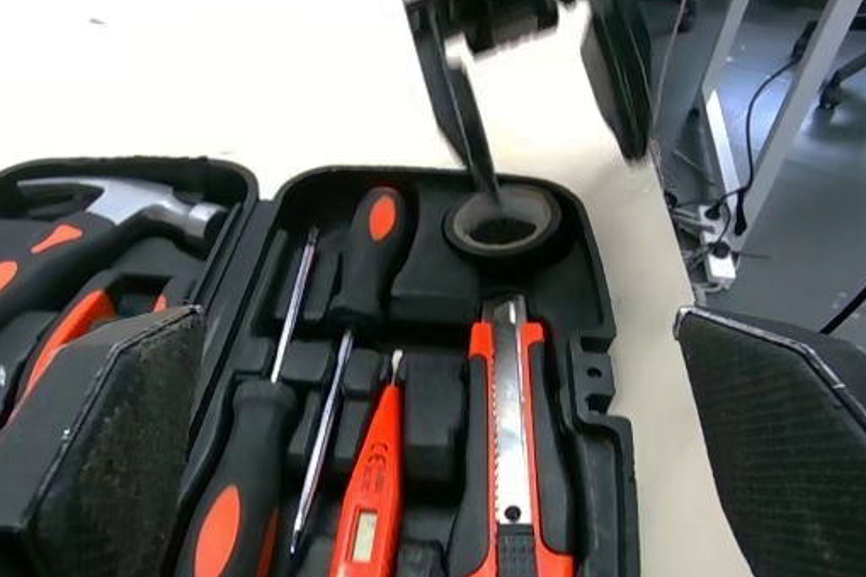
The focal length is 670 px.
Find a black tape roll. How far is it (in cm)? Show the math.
Position in the image: (541, 234)
Endpoints: (446, 222), (558, 222)
Span in pixels = 558 - 446 = 112 px
Actual span ≈ 4.9 cm
Depth = focal length · actual span / span in pixels = 670 · 4.9 / 112 = 29.3 cm
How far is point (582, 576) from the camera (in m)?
0.191
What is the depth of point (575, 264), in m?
0.283
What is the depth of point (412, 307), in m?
0.268
